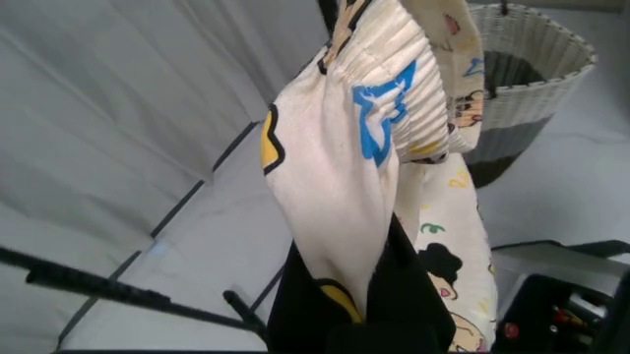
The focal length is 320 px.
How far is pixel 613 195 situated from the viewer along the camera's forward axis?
90.9 cm

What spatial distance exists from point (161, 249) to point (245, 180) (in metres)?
0.457

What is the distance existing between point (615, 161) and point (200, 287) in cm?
143.9

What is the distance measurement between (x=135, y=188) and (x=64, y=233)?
0.279m

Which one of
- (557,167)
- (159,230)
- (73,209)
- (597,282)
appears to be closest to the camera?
(597,282)

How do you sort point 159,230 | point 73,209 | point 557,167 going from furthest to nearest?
point 159,230
point 73,209
point 557,167

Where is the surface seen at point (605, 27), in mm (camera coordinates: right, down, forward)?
(1108, -576, 1192)

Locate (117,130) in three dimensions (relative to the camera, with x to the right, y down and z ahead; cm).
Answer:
(-69.9, -17.6, 113.5)

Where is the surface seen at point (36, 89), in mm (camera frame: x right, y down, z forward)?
(-803, -261, 920)

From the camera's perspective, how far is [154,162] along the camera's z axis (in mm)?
1290

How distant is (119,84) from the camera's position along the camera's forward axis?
42.44 inches

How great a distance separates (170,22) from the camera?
110.8 centimetres

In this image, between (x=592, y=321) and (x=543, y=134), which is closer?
(x=592, y=321)

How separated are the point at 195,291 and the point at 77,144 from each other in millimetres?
662

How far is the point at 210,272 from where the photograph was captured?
1222 mm

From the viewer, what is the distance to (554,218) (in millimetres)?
927

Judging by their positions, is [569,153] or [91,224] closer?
[569,153]

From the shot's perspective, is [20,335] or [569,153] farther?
[20,335]

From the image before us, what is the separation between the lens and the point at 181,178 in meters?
1.401

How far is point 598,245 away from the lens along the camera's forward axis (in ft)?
2.484

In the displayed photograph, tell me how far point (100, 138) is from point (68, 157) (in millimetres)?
117

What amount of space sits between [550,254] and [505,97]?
0.348 m

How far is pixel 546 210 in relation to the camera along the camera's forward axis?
3.100 ft
